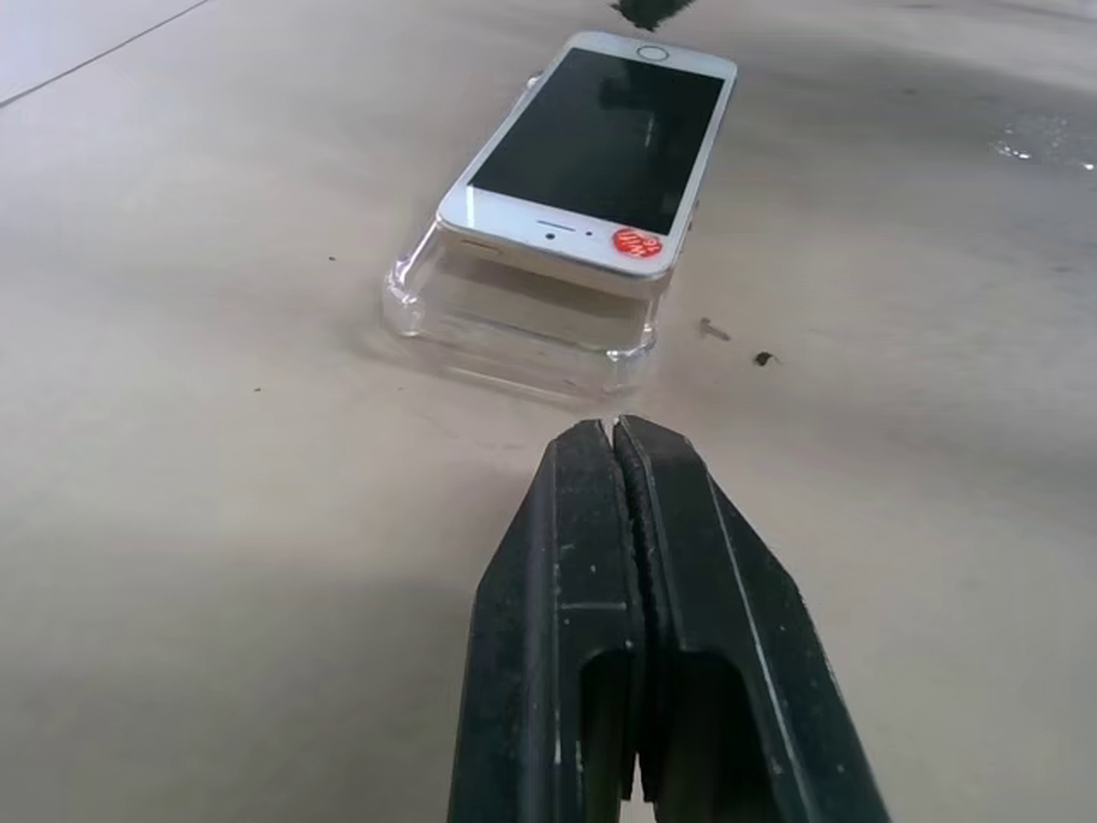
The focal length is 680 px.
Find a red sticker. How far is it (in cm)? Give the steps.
Location: (629, 240)
Endpoints: (615, 237), (659, 252)
Size in pixels = √((659 − 615)² + (252 − 237)²) = 46 px
True size ≈ 1.0 cm
Depth = focal length × true size / size in pixels = 680 × 1.0 / 46 = 14.8 cm
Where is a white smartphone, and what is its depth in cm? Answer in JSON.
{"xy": [576, 192], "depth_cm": 15.7}
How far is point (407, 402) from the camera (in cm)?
12.8
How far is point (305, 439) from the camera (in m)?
0.120
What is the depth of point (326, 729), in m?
0.086
